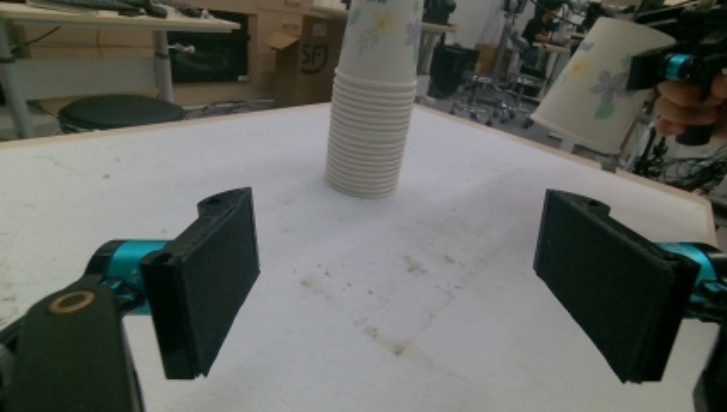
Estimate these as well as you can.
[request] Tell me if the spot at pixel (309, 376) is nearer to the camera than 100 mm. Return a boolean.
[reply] False
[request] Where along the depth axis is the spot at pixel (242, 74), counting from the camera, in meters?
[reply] 2.721 m
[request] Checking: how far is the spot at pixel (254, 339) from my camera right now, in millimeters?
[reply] 186 mm
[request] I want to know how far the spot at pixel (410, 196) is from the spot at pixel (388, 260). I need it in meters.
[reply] 0.110 m
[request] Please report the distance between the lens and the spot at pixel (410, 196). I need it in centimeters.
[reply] 35.7 cm
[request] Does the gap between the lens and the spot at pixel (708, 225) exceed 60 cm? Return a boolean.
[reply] False
